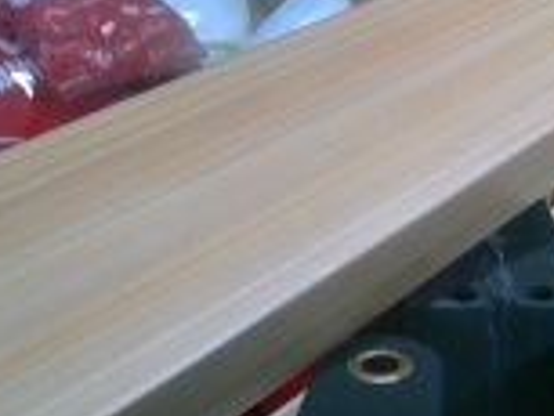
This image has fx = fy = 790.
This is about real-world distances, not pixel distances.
What's the length of the vector from pixel (41,330) to pixel (334,356)?
2.6 centimeters.
If I drew a straight line from pixel (324,309) to pixel (269,352), how long would it be?
0.6 centimeters.
depth of pixel (334,356)
7.6 centimeters.
How far does the camera sit from pixel (494,146)?
8.1 centimeters.
i need the depth for pixel (277,222)
7.4 centimeters.
Let me know the depth of pixel (41,330).
6.6 centimeters.
